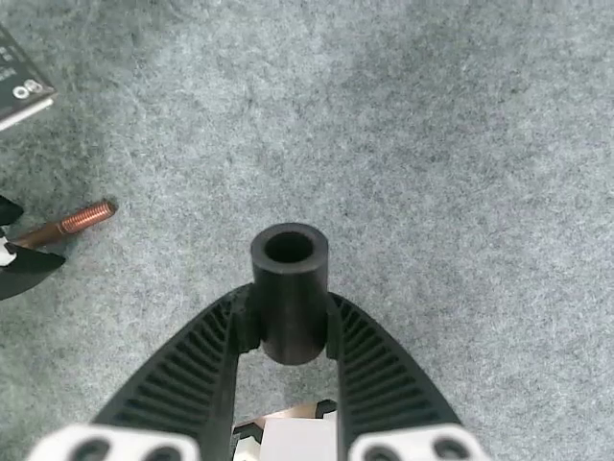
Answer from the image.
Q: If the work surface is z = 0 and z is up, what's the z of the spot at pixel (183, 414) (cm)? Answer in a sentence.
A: Its height is 16.9 cm.
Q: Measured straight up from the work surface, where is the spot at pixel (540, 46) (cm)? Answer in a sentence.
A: Its height is 0.0 cm.
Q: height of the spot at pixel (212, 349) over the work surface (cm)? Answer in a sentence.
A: Its height is 14.9 cm.
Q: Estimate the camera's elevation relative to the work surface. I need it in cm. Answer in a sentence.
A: The camera is at 24.7 cm.
